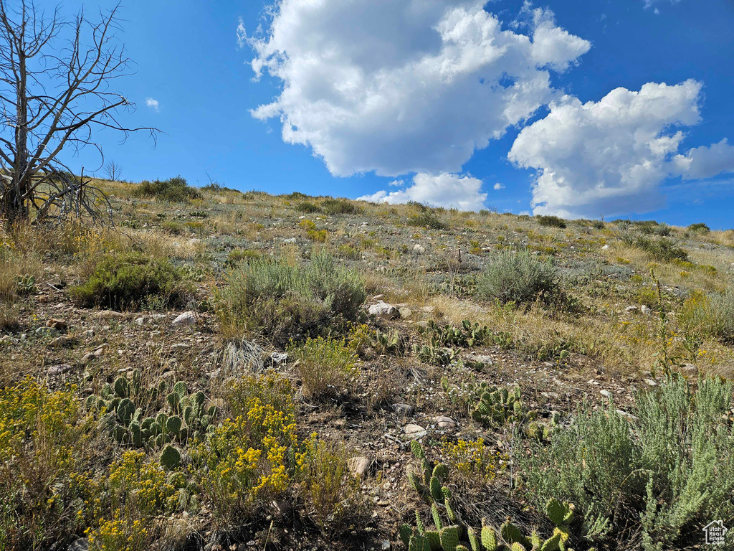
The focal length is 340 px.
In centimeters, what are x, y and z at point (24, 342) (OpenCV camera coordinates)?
(-307, 60, 302)

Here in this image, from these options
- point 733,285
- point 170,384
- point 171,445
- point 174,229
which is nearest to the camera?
point 171,445

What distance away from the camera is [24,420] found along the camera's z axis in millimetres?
1900

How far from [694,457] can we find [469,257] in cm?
823

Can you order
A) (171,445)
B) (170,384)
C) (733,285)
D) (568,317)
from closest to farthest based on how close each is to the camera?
(171,445), (170,384), (568,317), (733,285)

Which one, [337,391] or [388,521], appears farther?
[337,391]

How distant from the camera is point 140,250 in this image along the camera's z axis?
18.9 ft

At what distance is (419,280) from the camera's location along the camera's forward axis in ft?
21.0

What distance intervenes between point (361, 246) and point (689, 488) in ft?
27.1

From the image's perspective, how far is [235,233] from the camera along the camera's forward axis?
9.90 metres

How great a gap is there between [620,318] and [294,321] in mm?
5043

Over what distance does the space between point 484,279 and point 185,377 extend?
5.11 metres

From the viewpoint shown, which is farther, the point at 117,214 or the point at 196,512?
the point at 117,214

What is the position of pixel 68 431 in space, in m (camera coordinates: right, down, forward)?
(-1.63, 0.85, 1.83)

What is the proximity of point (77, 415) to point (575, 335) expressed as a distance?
5018 mm

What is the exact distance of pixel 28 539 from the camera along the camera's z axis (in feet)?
4.88

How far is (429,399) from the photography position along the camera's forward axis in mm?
2920

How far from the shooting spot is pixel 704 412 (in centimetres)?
209

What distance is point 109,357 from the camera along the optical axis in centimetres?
305

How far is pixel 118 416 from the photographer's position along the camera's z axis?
2.30 meters

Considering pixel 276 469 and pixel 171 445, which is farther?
pixel 171 445

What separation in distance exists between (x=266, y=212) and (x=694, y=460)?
1398 centimetres

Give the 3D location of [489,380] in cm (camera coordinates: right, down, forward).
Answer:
(121, 104, 333)
